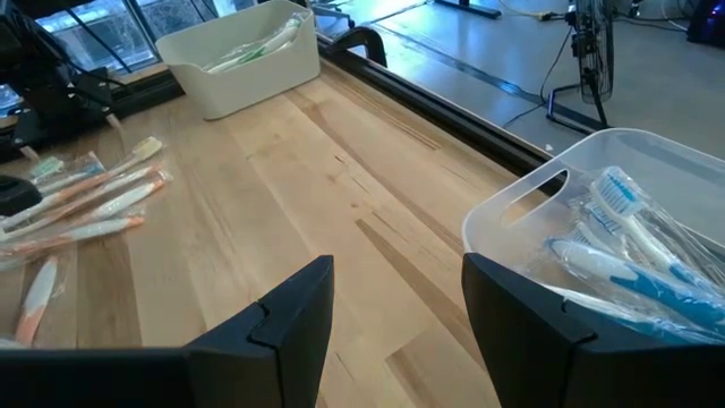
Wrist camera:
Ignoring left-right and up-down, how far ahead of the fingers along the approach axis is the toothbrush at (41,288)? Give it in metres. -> 0.163
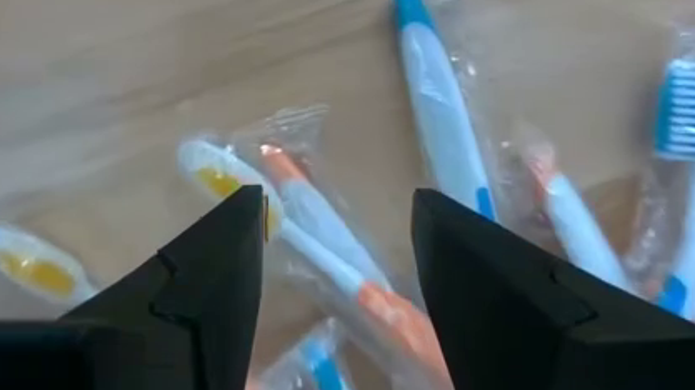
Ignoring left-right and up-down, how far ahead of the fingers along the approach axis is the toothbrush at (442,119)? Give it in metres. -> 0.049
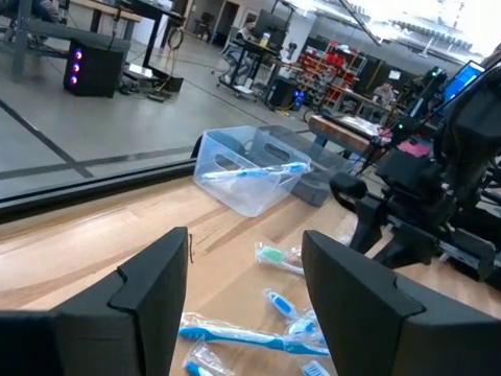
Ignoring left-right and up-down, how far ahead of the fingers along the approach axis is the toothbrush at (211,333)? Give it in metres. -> 0.131
